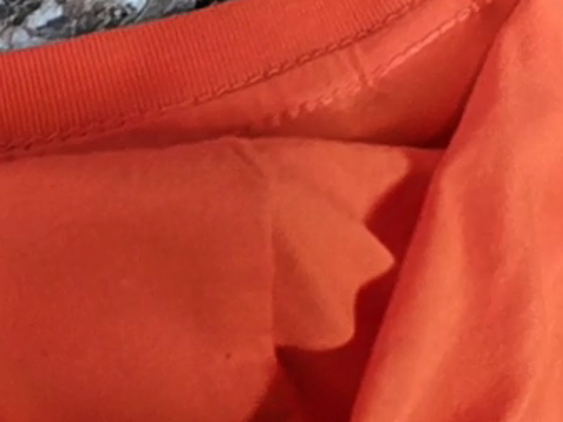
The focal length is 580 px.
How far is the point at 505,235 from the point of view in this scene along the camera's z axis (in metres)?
0.10

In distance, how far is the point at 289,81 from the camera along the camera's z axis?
0.10 meters

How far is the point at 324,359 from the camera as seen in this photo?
9.6cm

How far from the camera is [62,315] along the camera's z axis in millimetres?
80

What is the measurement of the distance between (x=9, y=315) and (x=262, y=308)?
4.0cm

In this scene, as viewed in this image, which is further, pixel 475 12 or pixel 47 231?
pixel 475 12

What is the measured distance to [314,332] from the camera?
95mm

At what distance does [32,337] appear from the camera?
0.08 m

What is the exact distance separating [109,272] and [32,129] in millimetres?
29

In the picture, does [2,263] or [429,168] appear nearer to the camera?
[2,263]

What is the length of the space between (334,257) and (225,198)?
0.02 m

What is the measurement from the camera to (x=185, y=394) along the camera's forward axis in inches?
3.45

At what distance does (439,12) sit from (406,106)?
20 millimetres

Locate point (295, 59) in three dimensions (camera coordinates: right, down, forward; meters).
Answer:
(0.002, -0.028, 0.105)

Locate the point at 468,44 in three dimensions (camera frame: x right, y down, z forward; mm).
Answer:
(37, -34, 108)

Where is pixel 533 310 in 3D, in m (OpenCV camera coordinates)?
(0.047, 0.019, 0.099)

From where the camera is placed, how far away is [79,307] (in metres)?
0.08

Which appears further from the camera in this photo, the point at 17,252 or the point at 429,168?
the point at 429,168

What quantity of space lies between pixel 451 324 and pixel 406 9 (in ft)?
0.20

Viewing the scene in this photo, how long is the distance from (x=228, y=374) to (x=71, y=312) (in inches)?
1.06

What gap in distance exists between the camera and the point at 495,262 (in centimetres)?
9.8
